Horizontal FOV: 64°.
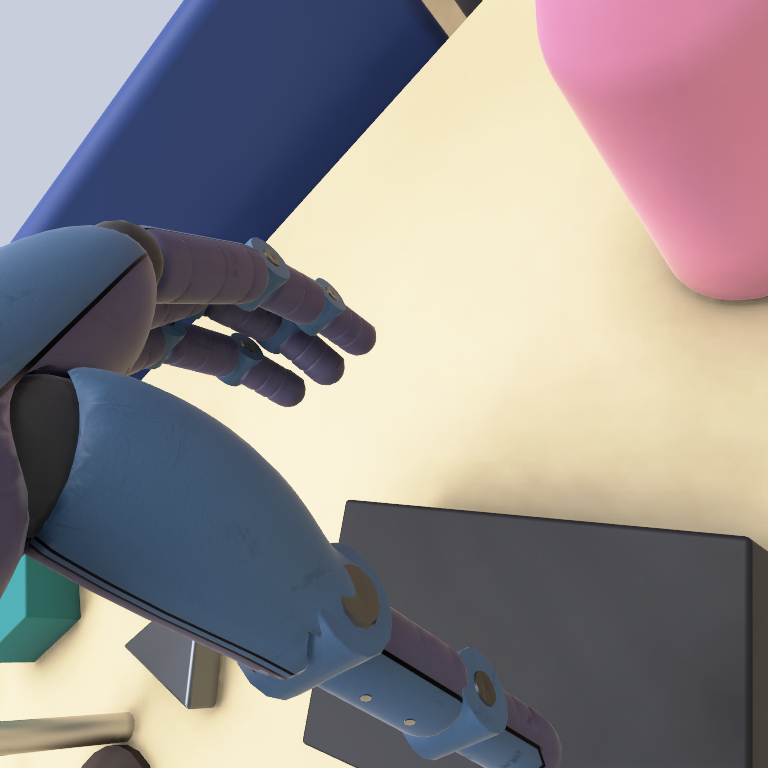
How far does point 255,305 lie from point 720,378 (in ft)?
0.625

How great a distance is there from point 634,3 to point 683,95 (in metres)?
0.028

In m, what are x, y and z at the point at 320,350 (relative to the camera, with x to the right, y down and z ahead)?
(-0.023, -0.012, 0.223)

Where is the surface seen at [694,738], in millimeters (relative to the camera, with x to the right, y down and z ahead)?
(86, 98, 170)

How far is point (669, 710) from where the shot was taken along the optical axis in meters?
0.176

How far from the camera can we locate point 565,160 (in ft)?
1.110

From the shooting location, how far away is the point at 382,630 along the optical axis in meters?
0.108

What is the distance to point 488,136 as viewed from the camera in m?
0.381

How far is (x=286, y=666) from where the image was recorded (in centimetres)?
9.9

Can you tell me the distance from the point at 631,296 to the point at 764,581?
0.142 m

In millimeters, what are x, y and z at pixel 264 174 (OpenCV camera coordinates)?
(-100, -175, 515)

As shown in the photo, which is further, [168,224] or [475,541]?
[168,224]

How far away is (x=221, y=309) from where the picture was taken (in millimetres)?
198

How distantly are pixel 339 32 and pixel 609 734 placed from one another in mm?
467

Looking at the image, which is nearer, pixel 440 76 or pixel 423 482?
pixel 423 482

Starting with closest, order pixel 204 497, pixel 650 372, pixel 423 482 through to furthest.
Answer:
1. pixel 204 497
2. pixel 650 372
3. pixel 423 482

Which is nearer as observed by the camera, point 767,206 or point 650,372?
point 767,206

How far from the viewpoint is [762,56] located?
153 mm

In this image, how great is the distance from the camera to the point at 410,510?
0.833 feet

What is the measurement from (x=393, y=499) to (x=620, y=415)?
0.420 ft

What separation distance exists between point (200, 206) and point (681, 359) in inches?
15.78

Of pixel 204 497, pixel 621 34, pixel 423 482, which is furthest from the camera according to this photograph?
pixel 423 482

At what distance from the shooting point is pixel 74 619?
0.489 metres
